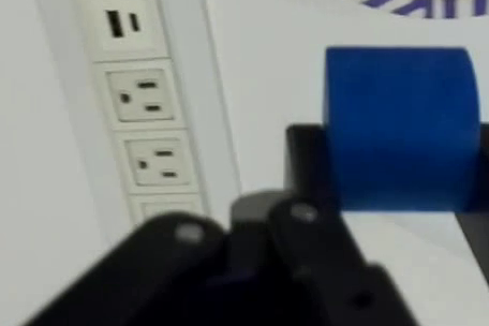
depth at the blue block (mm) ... 161
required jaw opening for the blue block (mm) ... 30
